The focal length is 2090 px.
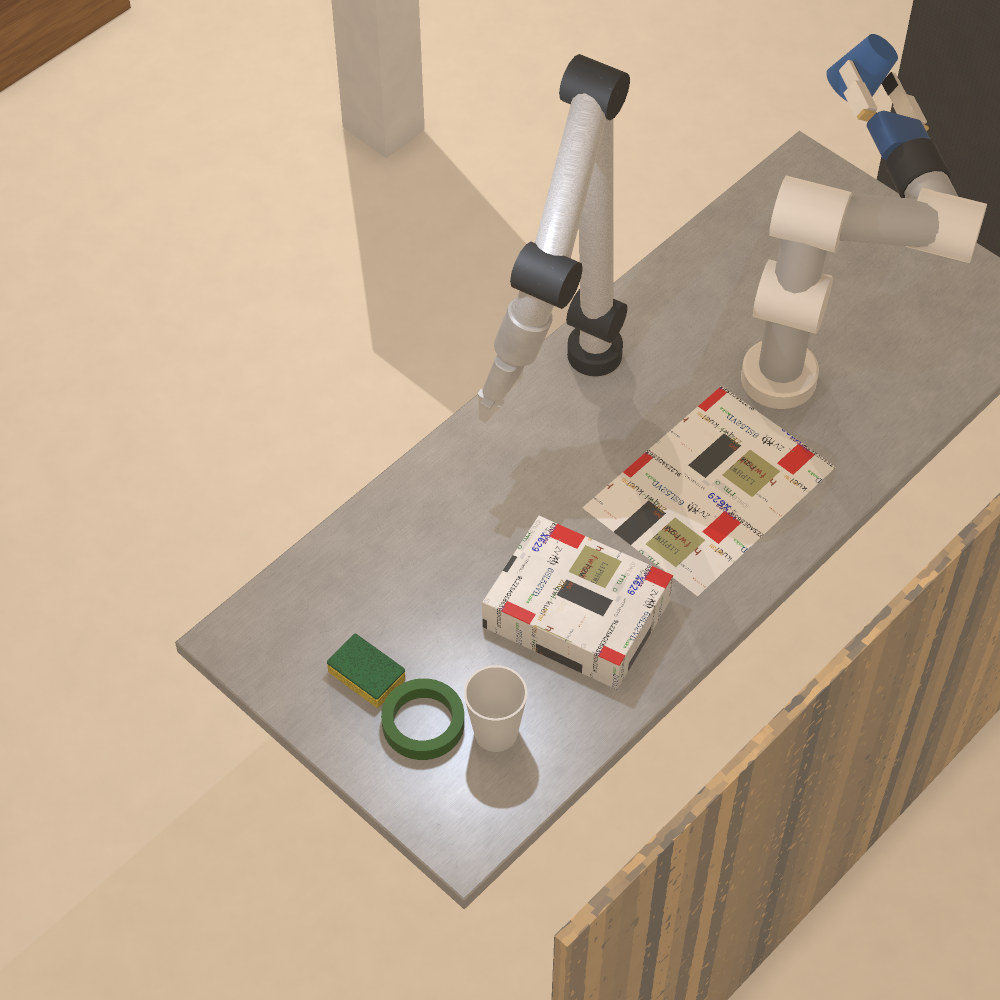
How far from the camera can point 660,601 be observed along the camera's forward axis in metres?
2.747

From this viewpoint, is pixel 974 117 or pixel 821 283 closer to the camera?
pixel 821 283

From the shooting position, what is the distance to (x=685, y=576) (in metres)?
2.827

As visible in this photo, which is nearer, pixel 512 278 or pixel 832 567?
pixel 512 278

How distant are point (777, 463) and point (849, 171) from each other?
58.4cm

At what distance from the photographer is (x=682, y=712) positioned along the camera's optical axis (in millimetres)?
3515

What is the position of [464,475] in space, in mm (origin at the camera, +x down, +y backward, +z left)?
(-34, -2925, 50)

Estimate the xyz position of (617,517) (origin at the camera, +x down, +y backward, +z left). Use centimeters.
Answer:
(2.4, -288.3, -16.2)

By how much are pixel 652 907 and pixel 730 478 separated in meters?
0.663

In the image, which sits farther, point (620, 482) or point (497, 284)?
point (497, 284)

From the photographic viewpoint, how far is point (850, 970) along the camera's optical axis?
3251 millimetres

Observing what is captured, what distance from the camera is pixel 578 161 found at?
252.5cm

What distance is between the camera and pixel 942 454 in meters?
3.824

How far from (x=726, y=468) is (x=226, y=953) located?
1.111 m

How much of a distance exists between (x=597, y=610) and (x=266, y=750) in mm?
953

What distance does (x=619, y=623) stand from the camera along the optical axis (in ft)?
8.892

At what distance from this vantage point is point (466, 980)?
3243 millimetres
